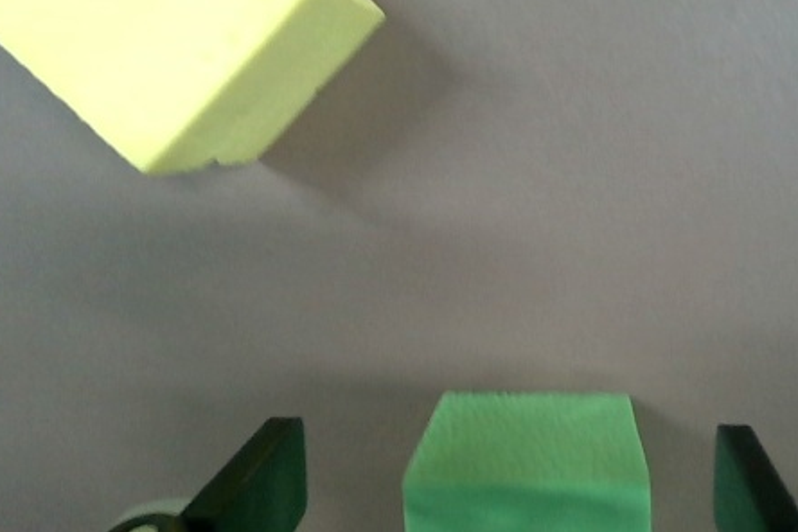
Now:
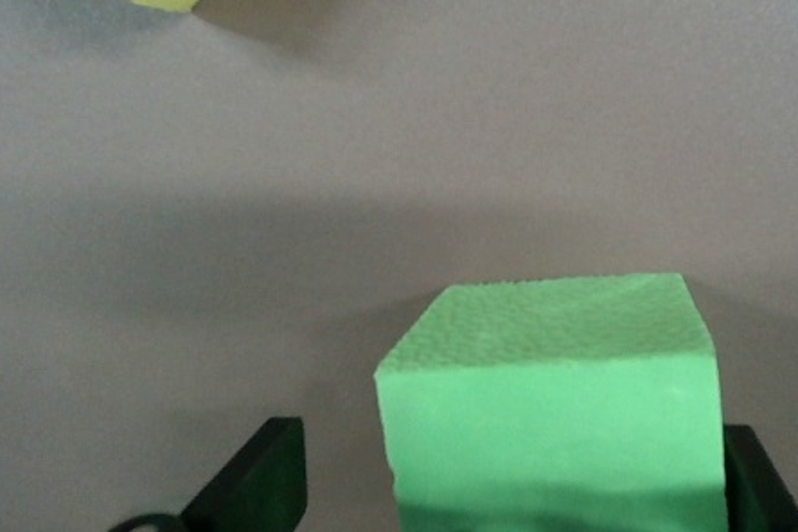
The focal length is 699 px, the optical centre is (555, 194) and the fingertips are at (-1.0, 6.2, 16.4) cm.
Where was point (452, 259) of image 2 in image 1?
[447, 366]
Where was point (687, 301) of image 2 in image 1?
[632, 428]
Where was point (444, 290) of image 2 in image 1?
[442, 395]
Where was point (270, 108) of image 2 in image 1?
[313, 239]
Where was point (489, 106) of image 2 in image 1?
[489, 251]
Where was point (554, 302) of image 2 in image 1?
[532, 421]
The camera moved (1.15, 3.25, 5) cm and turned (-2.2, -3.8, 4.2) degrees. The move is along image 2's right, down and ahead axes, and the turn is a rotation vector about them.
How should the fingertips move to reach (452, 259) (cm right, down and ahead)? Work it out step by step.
Match in image 1: (447, 366)
Lens distortion: small
Corrected for the turn = (447, 366) rotated by (2.2, 3.8, -4.2) degrees = (506, 342)
Parallax in y = 342 − 259 = 83 px
Pixels from centre = 342 − 194 = 148 px
Depth = (focal length × move down − pixels from centre × move ahead) / parallax = (699 × 3.25 − 148 × 5) / 83 = (2271.75 − 740) / 83 = 1531.75 / 83 = 18.5 cm
Right of the camera = (x − centre x) × depth / focal length = (452 − 555) × 18.5 / 699 = -2.7 cm
Down from the camera = (y − centre y) × depth / focal length = (259 − 194) × 18.5 / 699 = 1.7 cm
From the fingertips = (right, down, depth) − fingertips = (-2.7, 1.7, 18.5) − (-1.0, 6.2, 16.4) = (-1.7, -4.5, 2.1) cm
Would the fingertips close on that exact spot? no
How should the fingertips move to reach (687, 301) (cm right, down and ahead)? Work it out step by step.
Match in image 1: (632, 428)
Lens distortion: small
Corrected for the turn = (632, 428) rotated by (2.2, 3.8, -4.2) degrees = (694, 393)
Parallax in y = 393 − 301 = 92 px
Pixels from centre = 393 − 194 = 199 px
Depth = (focal length × move down − pixels from centre × move ahead) / parallax = (699 × 3.25 − 199 × 5) / 92 = (2271.75 − 995) / 92 = 1276.75 / 92 = 13.9 cm
Right of the camera = (x − centre x) × depth / focal length = (687 − 555) × 13.9 / 699 = 2.6 cm
Down from the camera = (y − centre y) × depth / focal length = (301 − 194) × 13.9 / 699 = 2.1 cm
From the fingertips = (right, down, depth) − fingertips = (2.6, 2.1, 13.9) − (-1.0, 6.2, 16.4) = (3.6, -4.1, -2.5) cm
Would the fingertips close on that exact spot? no
